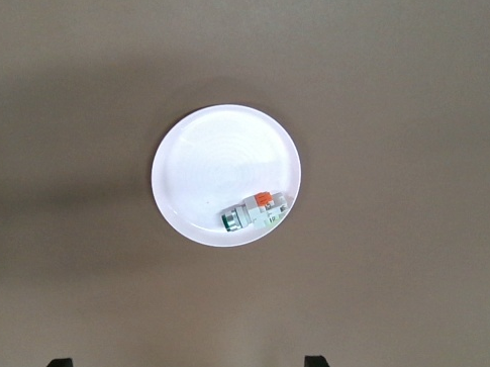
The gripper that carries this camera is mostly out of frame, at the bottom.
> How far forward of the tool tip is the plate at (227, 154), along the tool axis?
0.332 meters
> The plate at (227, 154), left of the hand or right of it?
right
